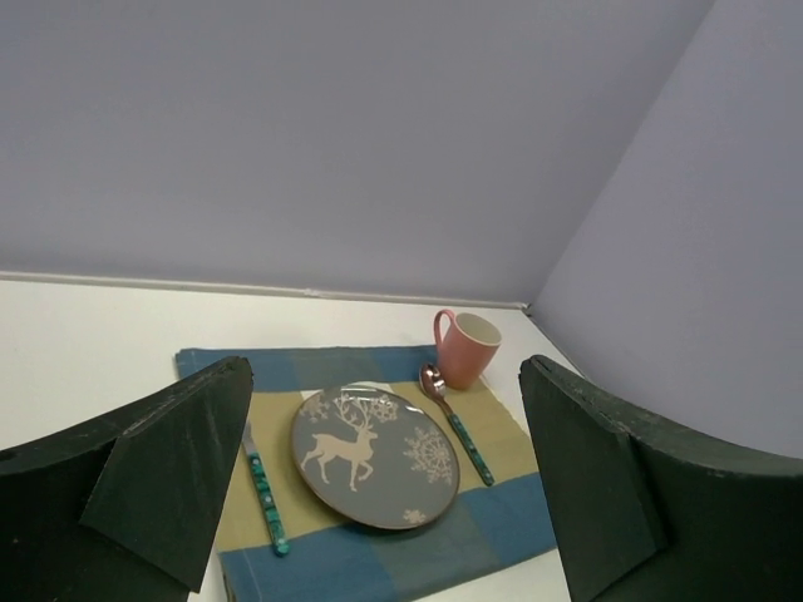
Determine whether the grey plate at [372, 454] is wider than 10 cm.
yes
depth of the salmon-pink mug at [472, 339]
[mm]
717 mm
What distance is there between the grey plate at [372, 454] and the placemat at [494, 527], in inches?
6.6 in
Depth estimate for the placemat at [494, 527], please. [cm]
57.3 cm
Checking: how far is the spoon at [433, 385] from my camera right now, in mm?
736 mm
